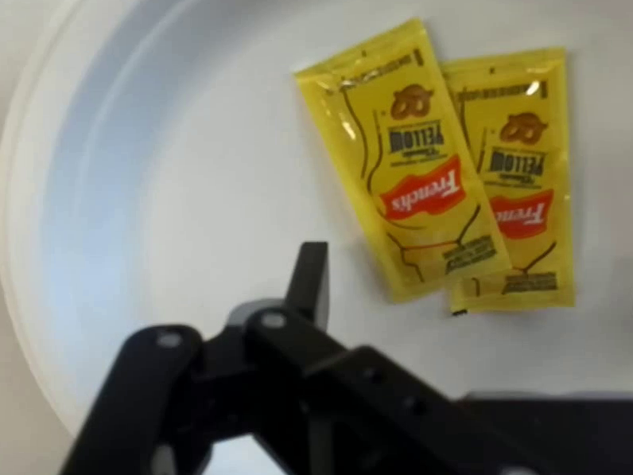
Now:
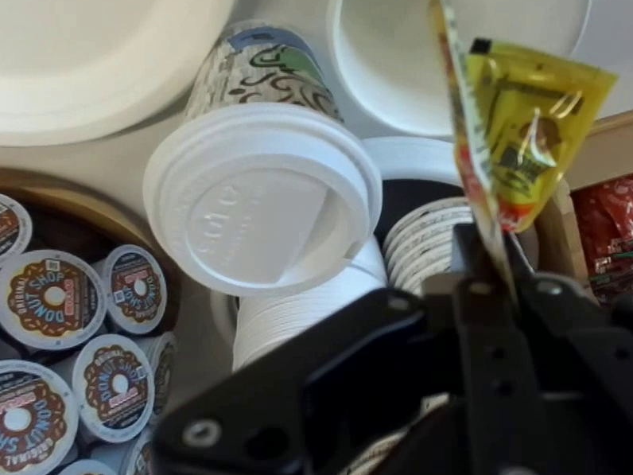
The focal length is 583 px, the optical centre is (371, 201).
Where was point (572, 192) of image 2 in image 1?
out of view
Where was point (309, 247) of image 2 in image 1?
out of view
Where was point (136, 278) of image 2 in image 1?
out of view
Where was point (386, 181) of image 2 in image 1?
out of view
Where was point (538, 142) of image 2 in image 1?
moved
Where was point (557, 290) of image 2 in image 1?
on the gripper
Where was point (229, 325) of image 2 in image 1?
out of view
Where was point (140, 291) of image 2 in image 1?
out of view
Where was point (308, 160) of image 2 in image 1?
out of view
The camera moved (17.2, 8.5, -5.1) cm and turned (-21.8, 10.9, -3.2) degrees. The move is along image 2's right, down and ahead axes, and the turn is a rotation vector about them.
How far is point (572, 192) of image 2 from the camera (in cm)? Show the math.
In image 1: out of view, so can't triangulate
Depth by eye ≈ 35.6 cm
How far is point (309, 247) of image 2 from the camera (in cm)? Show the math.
In image 1: out of view, so can't triangulate
Depth by eye ≈ 23.0 cm
